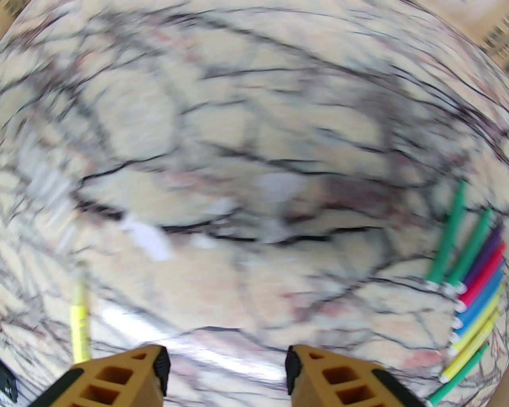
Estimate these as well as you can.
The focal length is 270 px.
After a pan to centre the yellow pen near (80, 325) that stops halfway, on which side of centre does the yellow pen near (80, 325) remain, right or left? -> left
Name the side of the yellow pen near (80, 325) where the green pen near (435, 276) is, right or left. -> right
Would turning the camera left reduce the error in centring the green pen near (435, 276)? -> no
